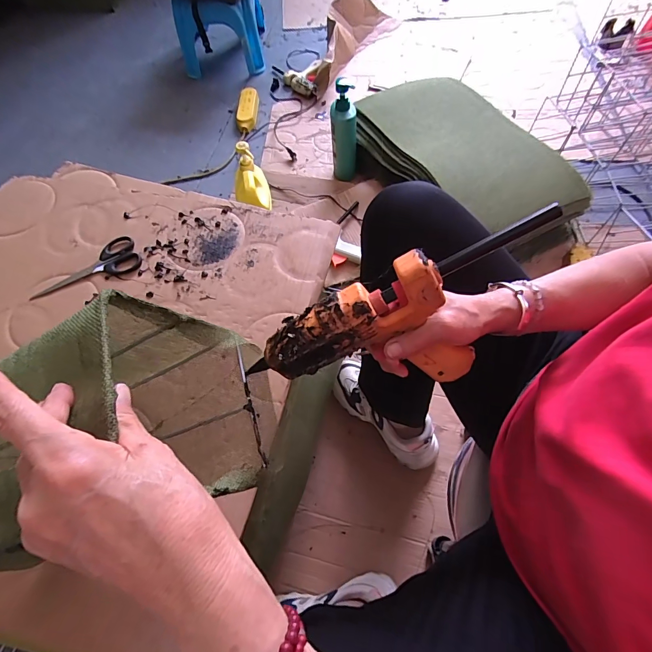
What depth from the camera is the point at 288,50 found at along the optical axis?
1395 mm

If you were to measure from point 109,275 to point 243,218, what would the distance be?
0.688 ft

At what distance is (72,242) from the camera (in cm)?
56.0

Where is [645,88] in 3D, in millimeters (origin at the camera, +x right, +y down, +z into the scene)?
(845, -628, 988)

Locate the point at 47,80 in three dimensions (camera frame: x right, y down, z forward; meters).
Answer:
(-1.052, -0.925, 1.408)

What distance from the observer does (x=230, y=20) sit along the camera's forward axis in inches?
47.15

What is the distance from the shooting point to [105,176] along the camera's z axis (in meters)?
0.631

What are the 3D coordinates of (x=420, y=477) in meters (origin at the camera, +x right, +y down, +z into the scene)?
(0.180, 0.289, 0.713)

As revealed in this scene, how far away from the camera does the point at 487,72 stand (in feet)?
4.198

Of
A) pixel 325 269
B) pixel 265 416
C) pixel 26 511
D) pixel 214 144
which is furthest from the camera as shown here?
pixel 214 144

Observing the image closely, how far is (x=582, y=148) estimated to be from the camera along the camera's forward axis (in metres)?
1.051

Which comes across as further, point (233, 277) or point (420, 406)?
point (420, 406)

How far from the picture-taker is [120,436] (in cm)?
20.3

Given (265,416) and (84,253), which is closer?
(265,416)

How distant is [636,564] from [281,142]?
1.224 metres

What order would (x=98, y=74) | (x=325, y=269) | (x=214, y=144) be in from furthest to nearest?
(x=98, y=74)
(x=214, y=144)
(x=325, y=269)

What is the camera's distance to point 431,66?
4.365 feet

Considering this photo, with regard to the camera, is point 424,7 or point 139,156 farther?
point 424,7

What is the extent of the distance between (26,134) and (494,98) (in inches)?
62.49

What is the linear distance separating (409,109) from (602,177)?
546mm

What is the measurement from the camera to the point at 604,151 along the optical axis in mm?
1053

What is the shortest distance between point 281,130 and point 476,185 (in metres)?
0.665

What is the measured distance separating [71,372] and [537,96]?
152.4 cm
